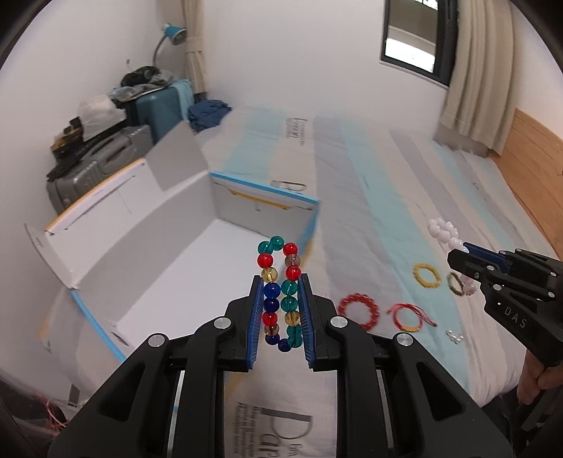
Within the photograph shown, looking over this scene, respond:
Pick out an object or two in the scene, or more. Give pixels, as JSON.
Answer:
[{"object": "red bracelet", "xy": [358, 311]}, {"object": "multicoloured bead bracelet", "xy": [280, 296]}]

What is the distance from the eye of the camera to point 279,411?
0.209 metres

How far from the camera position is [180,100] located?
833 millimetres

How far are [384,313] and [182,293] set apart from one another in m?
0.348

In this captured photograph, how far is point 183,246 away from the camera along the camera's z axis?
400 mm

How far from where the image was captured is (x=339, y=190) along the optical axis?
60.7cm

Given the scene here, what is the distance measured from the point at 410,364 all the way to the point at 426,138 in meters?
1.489

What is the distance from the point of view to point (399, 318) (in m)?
0.316

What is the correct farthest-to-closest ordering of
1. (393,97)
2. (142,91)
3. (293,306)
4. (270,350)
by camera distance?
1. (393,97)
2. (142,91)
3. (270,350)
4. (293,306)

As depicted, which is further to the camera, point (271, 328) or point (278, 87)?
point (278, 87)

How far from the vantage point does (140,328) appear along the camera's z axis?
0.893ft

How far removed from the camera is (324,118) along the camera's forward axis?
1046 millimetres

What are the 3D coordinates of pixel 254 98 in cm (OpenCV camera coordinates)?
(-14.4, -74.7, 105.2)

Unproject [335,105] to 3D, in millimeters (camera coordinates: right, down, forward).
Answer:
(310, -706, 1037)

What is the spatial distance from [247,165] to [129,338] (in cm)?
60.0

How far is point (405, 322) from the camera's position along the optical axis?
31.1 centimetres

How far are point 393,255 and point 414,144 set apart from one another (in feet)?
2.994

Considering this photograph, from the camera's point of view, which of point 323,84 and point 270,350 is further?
point 323,84
